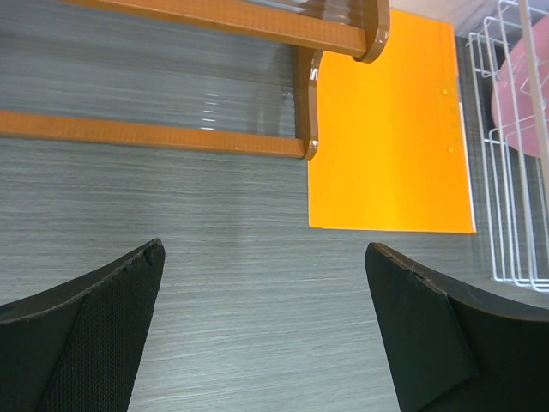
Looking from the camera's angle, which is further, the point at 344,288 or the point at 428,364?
the point at 344,288

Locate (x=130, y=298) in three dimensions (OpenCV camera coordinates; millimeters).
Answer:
(-49, 31, 113)

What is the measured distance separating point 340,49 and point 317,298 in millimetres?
254

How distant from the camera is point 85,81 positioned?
34.4 cm

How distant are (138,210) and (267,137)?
154mm

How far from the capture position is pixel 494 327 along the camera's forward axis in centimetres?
6.7

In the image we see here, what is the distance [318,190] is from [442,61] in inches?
11.17

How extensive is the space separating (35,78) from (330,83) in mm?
325

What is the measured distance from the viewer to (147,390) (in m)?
0.312

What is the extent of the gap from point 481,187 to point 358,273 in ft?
0.778

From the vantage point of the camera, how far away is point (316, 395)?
1.179ft

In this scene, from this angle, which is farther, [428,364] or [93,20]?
[93,20]

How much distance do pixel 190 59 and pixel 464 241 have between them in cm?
42.0

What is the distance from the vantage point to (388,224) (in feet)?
1.381

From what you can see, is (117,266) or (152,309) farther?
(152,309)

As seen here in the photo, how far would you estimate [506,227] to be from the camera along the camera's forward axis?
48.1cm

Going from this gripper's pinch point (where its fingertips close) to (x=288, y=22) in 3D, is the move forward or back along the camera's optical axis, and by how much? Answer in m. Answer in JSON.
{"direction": "forward", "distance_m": 0.093}

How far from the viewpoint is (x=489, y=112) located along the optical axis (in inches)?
19.93

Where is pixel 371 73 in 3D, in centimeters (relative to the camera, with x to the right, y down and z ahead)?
(12.9, -18.0, 44.8)

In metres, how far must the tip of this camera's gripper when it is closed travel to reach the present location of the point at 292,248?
0.233

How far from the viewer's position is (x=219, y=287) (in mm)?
348

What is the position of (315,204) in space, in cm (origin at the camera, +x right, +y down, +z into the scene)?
(4.7, -0.4, 39.6)

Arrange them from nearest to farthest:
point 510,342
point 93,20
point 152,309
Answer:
1. point 510,342
2. point 152,309
3. point 93,20

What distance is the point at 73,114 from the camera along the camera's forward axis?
334 mm

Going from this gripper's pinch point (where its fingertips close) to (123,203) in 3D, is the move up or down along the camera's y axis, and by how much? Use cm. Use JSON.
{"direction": "up", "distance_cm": 2.2}

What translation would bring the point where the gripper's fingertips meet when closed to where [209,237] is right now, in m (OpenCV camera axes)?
(-0.066, 0.013, 0.205)

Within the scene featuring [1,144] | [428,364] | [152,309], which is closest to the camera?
[428,364]
